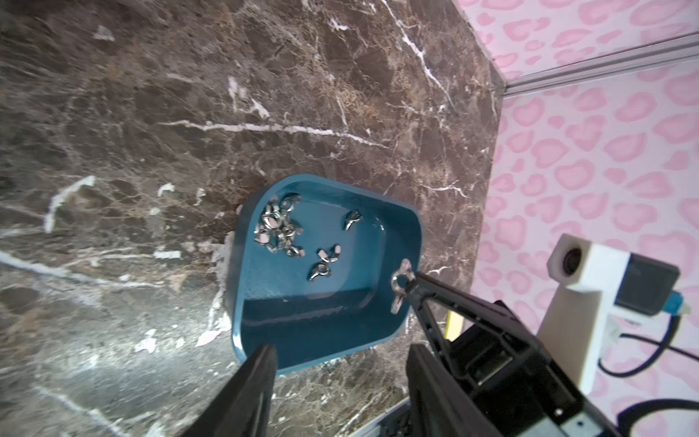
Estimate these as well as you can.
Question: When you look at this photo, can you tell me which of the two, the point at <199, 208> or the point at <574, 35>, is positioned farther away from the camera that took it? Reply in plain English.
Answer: Of the point at <199, 208> and the point at <574, 35>, the camera is farther from the point at <574, 35>.

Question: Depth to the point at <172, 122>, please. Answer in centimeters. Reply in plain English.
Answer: The depth of the point at <172, 122> is 19.5cm.

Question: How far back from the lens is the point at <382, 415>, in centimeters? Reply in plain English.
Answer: The point at <382, 415> lies at roughly 44.1cm from the camera.

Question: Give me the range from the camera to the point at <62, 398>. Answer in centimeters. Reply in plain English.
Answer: Along the camera's viewing axis, the point at <62, 398> is 17.3cm out.

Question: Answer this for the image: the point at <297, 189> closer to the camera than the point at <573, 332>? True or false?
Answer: False.

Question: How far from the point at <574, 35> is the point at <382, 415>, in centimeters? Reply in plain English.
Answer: The real-world distance between the point at <382, 415> and the point at <574, 35> is approximately 79.8cm.

